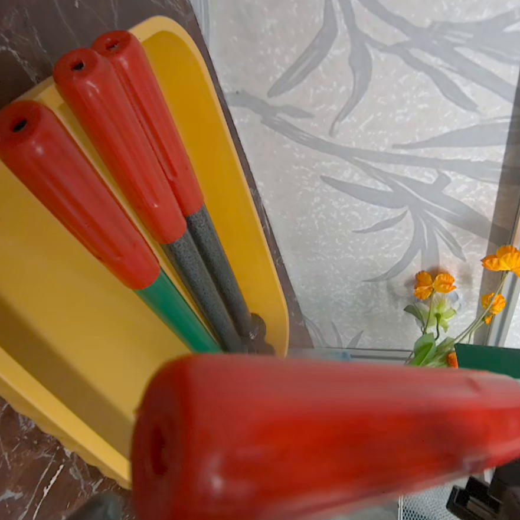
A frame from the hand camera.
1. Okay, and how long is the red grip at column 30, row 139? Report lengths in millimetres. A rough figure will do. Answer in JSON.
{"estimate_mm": 107}
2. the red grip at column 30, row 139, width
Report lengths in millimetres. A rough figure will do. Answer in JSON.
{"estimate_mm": 25}
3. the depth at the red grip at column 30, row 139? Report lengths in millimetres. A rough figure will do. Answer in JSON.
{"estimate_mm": 145}
